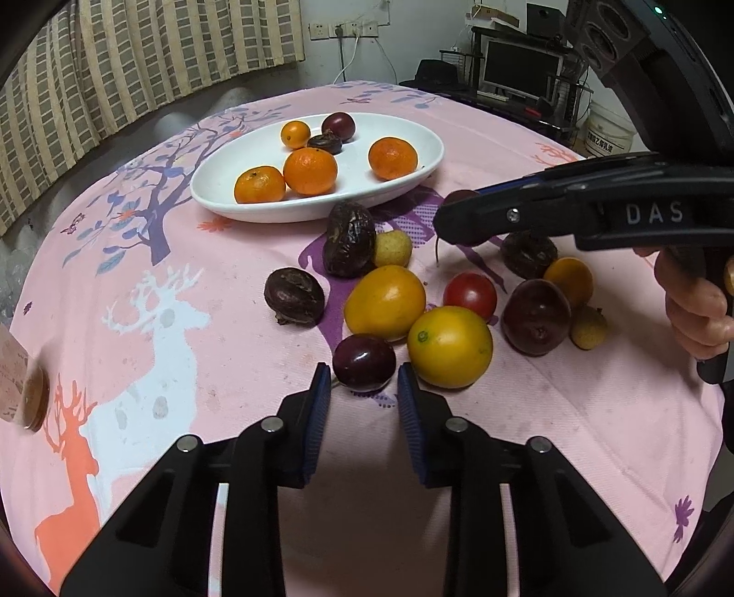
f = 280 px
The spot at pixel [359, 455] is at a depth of 10.9 centimetres.
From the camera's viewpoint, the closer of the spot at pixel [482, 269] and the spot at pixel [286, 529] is the spot at pixel [286, 529].
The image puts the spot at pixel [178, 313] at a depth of 16.2 centimetres.
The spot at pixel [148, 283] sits 18.3 centimetres from the camera.
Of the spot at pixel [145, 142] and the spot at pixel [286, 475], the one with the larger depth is the spot at pixel [145, 142].
